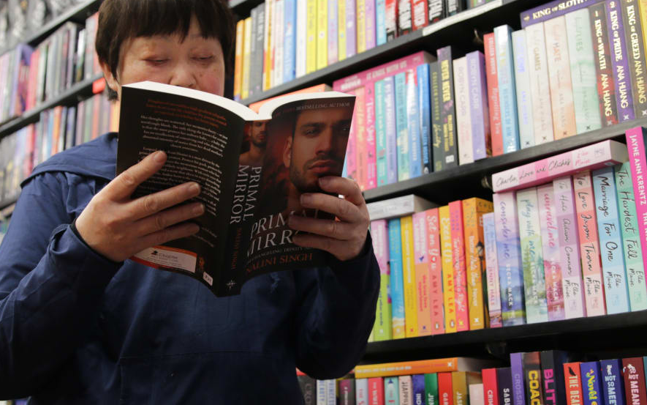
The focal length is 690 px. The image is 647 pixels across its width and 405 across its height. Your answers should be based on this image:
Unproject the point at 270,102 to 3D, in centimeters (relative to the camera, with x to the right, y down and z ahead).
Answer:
(-6, -11, 80)

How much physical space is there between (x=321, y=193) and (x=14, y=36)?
8.19 ft

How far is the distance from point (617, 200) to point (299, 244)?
24.7 inches

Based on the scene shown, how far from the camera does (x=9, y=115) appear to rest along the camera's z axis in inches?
105

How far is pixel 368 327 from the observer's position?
3.19 ft

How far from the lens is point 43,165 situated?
95 cm

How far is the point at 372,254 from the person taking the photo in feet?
3.09

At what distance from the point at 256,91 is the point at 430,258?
73 cm

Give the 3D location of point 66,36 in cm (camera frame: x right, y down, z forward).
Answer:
(-95, -61, 255)

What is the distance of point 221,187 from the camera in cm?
78

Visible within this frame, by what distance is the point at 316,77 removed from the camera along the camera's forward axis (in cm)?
175

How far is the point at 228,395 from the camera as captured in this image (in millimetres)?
877

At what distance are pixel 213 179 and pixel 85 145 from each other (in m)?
0.33

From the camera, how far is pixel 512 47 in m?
1.41

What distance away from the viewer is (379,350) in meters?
1.47

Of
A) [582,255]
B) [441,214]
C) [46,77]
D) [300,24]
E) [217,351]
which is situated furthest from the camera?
[46,77]

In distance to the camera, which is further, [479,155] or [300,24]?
[300,24]

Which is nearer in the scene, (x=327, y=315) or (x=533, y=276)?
(x=327, y=315)

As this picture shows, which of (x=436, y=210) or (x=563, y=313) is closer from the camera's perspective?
(x=563, y=313)

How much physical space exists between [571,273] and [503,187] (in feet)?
0.70

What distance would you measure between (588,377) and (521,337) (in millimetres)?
148

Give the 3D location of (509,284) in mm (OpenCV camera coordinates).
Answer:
(347, 152, 1297)

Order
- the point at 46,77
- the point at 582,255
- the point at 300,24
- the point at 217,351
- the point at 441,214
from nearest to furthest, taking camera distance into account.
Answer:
the point at 217,351
the point at 582,255
the point at 441,214
the point at 300,24
the point at 46,77
